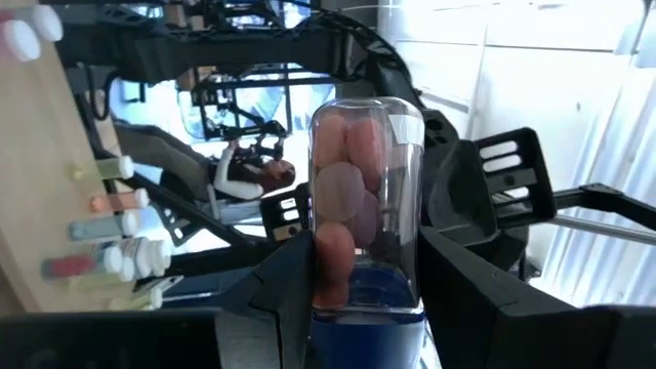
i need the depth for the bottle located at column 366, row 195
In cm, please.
9.0

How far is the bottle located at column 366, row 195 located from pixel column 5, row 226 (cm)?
34.5

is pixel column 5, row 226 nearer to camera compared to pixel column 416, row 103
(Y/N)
Y

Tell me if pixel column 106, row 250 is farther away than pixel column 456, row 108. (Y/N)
N

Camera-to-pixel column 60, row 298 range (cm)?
33.6

